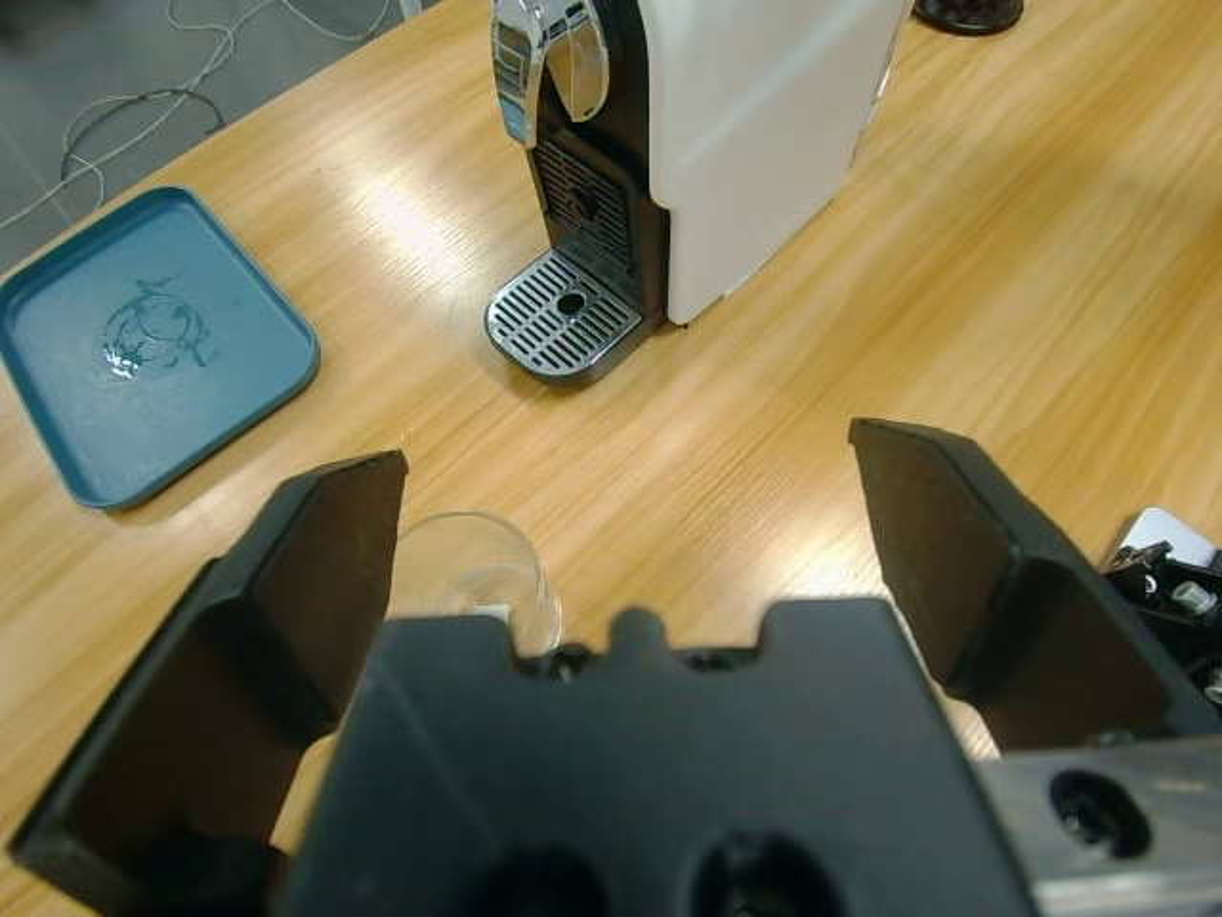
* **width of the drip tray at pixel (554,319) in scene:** 0.086 m
